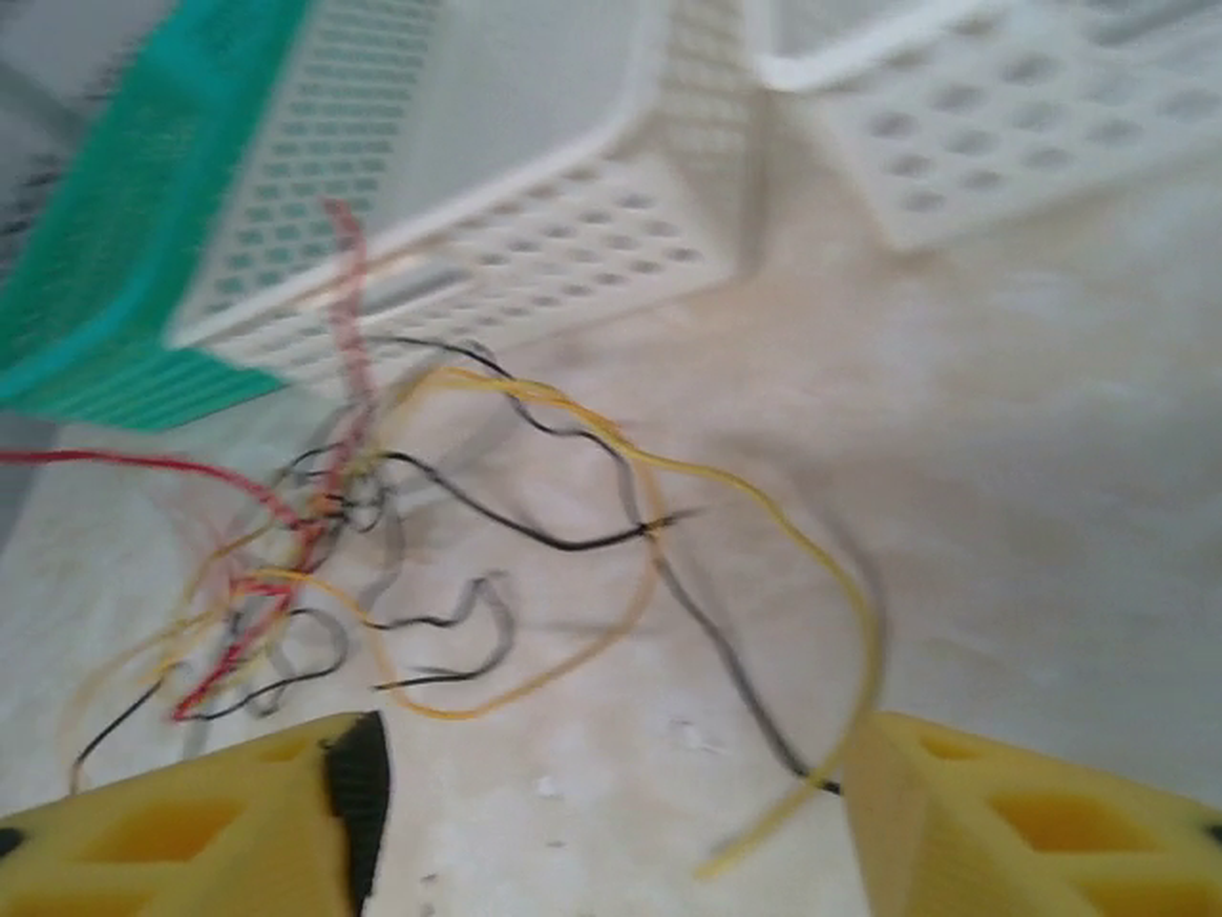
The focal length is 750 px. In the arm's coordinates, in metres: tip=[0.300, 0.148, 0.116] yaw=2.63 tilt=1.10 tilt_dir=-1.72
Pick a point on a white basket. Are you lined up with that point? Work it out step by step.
White basket: at (541, 161)
Where the gripper would land if lowered vertically: (886, 820)
Gap right in the picture ≈ -0.037 m
Gap up in the picture ≈ 0.162 m
Picture right, in the arm's axes = (cos(yaw), sin(yaw)) = (cos(2.63), sin(2.63)) = (-0.872, 0.490)
Picture up, in the arm's axes = (-sin(yaw), cos(yaw)) = (-0.490, -0.872)
Move = gap right · picture right + gap up · picture up = -0.037 · (-0.872, 0.490) + 0.162 · (-0.490, -0.872) = (-0.047, -0.159) m
Target = tip + move = (0.300, 0.148) + (-0.047, -0.159) = (0.253, -0.011) m
Distance to move = √((-0.047)² + (-0.159)²) = 0.166 m
Lined up (within 0.02 m)? 0.166 ≥ 0.02, so no
